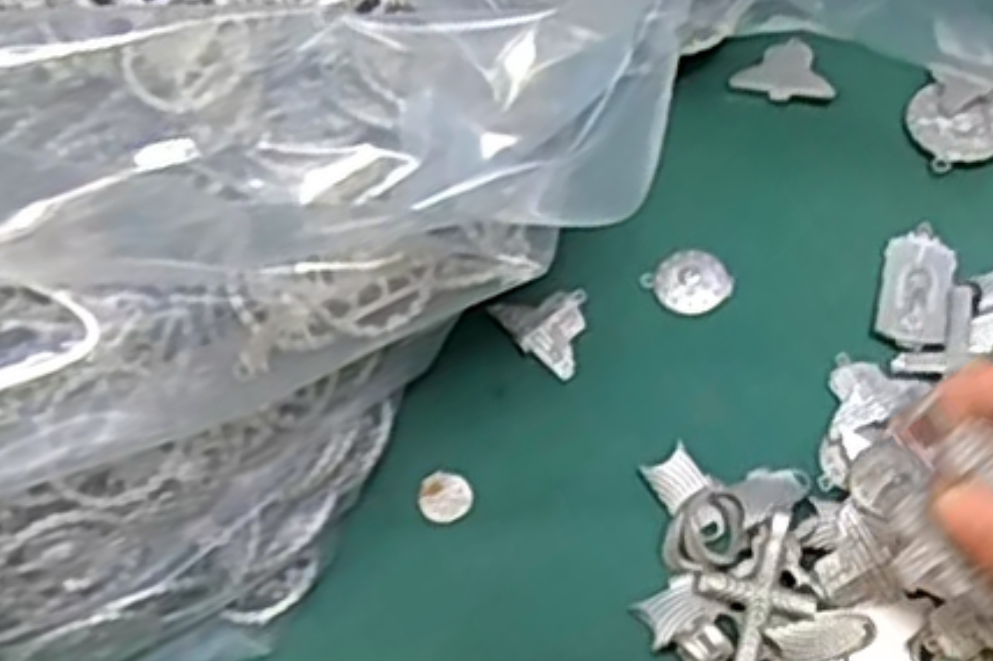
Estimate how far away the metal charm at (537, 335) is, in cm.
41.1
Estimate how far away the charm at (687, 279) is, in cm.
42.3
